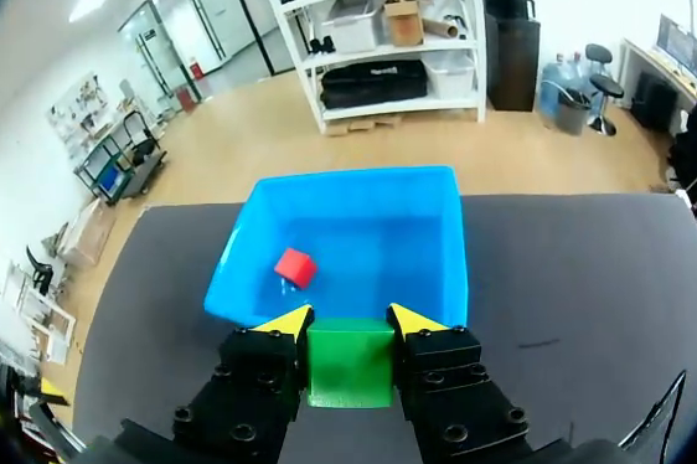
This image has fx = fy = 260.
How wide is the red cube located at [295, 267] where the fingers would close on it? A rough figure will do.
39 mm.
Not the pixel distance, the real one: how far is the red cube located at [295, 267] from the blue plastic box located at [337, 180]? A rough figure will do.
101 mm.
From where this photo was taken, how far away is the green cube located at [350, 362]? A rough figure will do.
87 mm.
